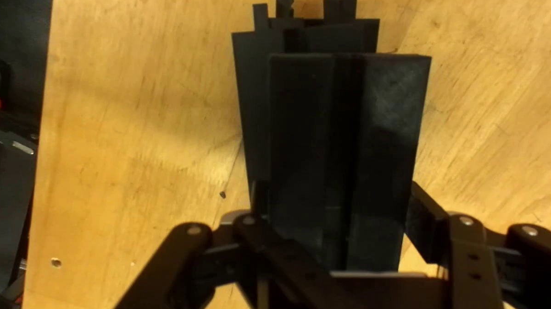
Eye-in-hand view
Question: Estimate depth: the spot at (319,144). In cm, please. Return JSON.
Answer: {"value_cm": 13.7}

